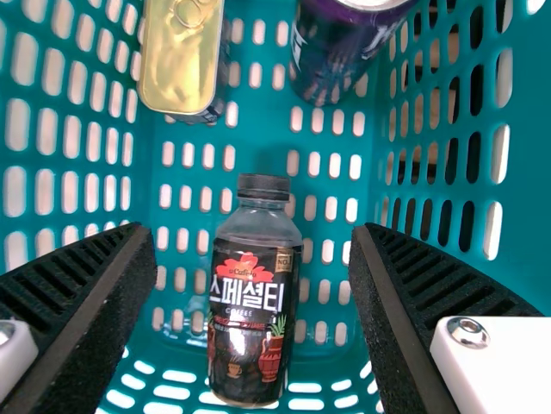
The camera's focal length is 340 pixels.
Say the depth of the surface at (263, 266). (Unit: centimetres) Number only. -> 22.6
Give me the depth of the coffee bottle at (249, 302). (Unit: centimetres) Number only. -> 22.7
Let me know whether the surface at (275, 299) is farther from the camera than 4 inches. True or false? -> True.
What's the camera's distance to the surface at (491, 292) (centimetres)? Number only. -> 8.2
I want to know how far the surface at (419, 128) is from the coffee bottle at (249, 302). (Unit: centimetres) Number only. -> 16.1
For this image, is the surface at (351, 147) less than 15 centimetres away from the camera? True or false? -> False.
